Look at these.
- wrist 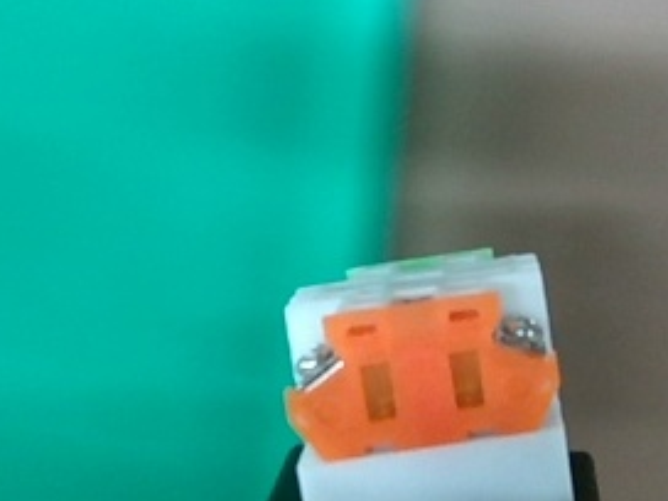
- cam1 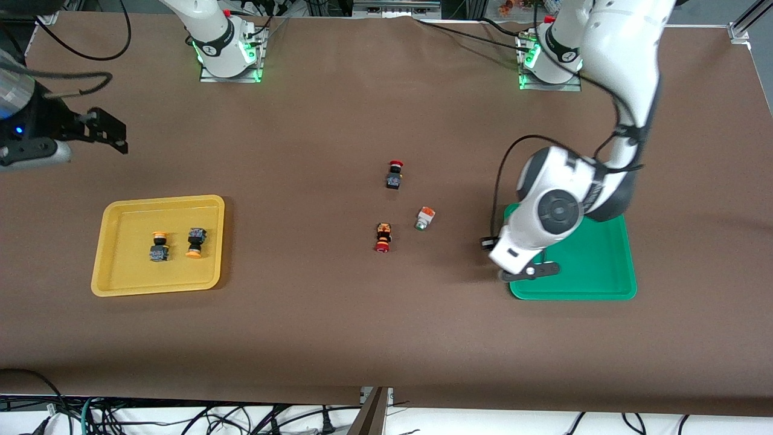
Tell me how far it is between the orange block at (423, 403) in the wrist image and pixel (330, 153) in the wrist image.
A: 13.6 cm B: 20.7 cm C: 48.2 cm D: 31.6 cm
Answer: A
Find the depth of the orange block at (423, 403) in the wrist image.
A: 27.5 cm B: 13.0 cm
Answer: B
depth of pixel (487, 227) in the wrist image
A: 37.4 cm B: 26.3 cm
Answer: B
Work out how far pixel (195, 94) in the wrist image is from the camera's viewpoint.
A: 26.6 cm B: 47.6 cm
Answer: A
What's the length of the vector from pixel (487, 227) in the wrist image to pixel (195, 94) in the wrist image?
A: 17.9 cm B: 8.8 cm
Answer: B
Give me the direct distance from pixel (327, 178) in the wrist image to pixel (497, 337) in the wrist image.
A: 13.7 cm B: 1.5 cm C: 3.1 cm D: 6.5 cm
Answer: A
